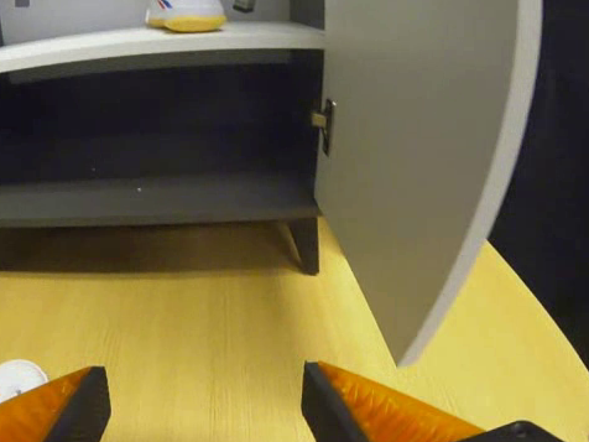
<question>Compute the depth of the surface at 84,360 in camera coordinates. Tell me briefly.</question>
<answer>0.358 meters, roughly.</answer>
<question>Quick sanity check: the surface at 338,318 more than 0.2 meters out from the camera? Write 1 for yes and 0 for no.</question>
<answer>1</answer>
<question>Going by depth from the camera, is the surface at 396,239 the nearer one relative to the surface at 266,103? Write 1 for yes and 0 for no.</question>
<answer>1</answer>
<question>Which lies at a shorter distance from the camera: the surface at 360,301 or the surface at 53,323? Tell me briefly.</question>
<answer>Closer: the surface at 53,323</answer>
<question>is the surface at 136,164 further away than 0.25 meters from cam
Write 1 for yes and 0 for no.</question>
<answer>1</answer>
